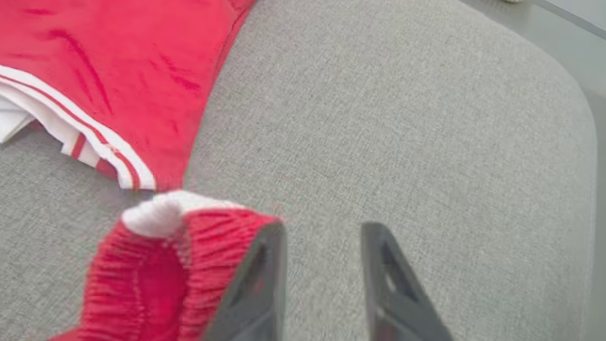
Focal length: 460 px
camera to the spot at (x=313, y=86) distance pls ~0.269 m
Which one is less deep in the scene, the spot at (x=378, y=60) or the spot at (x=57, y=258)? the spot at (x=57, y=258)
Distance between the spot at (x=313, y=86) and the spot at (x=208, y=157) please ~0.078 m
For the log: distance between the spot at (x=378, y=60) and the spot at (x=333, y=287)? ~0.153 m
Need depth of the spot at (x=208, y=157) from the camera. ~0.228 m
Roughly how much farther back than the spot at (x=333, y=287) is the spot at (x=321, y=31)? ~0.090 m
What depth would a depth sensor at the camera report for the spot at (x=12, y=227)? ~0.195 m
